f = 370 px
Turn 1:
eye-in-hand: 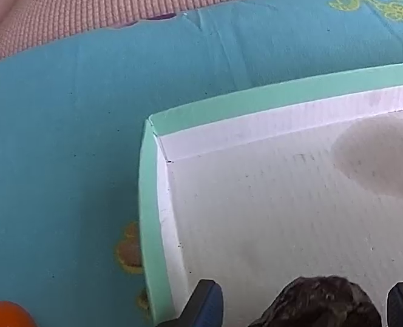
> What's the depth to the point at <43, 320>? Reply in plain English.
150 millimeters from the camera.
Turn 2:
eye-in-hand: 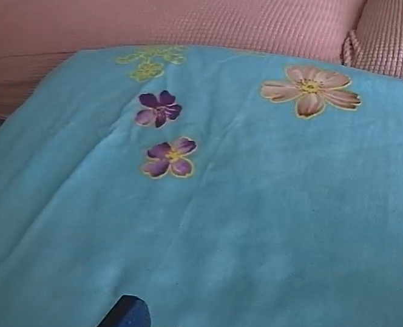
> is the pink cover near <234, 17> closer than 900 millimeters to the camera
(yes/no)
Yes.
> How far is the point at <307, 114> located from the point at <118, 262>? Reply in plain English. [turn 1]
Looks like 115 millimeters.
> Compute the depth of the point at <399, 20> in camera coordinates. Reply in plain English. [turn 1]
Close to 249 millimeters.
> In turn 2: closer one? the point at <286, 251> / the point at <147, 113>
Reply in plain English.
I'd say the point at <286, 251>.
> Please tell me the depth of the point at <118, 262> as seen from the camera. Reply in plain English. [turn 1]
162 millimeters.
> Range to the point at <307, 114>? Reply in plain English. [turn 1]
180 millimeters from the camera.
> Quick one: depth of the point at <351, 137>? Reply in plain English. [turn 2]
Estimated at 274 millimeters.
